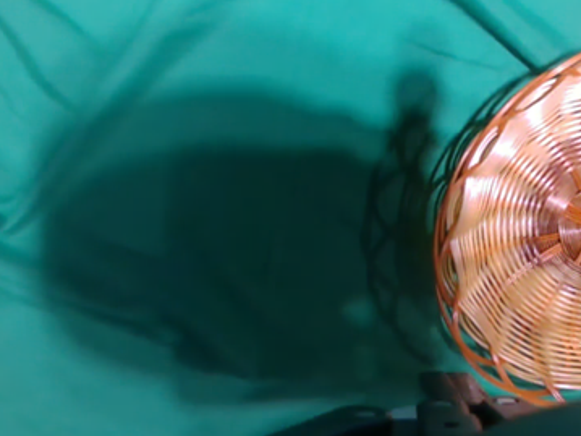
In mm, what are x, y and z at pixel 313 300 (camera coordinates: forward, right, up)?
(431, 13, -49)

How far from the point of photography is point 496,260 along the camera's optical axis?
41.7 centimetres

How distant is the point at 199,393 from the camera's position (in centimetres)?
44.1

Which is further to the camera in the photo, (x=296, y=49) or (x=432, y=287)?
(x=432, y=287)

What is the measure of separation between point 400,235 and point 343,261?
3.6 centimetres

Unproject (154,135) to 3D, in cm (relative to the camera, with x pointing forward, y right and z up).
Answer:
(39.2, -7.2, 4.4)

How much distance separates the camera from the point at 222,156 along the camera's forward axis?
1.311 feet

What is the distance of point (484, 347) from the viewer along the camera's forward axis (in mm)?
428

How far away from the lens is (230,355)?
436 millimetres

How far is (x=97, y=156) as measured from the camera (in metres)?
0.393

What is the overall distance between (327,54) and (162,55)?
86mm

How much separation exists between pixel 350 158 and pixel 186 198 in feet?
0.305

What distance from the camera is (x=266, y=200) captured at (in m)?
0.410

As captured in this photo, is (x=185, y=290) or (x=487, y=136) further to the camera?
(x=185, y=290)

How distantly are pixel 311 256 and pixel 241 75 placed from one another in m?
0.110

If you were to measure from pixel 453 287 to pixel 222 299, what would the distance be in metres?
0.132

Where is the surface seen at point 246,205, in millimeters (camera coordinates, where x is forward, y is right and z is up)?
(409, -24, 7)

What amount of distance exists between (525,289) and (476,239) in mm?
49

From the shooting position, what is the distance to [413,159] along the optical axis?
1.349 ft

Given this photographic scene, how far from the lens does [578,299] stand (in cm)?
43.4
